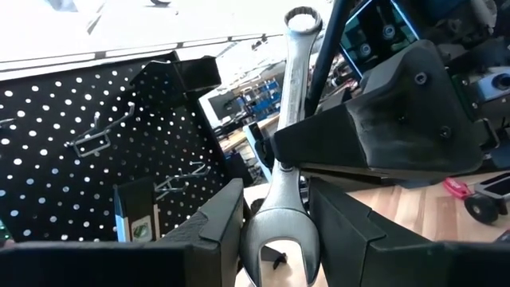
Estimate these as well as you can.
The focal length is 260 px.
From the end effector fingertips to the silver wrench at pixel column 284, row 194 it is 1.1 cm.
